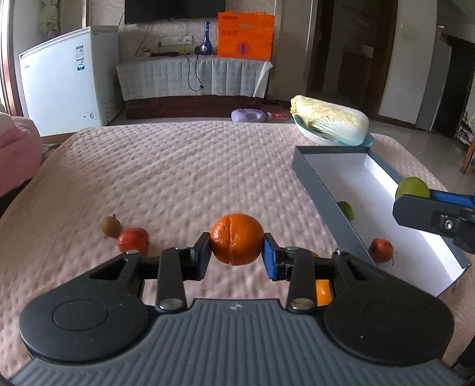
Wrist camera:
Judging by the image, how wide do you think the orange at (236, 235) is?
1.3 in
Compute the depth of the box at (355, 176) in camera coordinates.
14.5 in
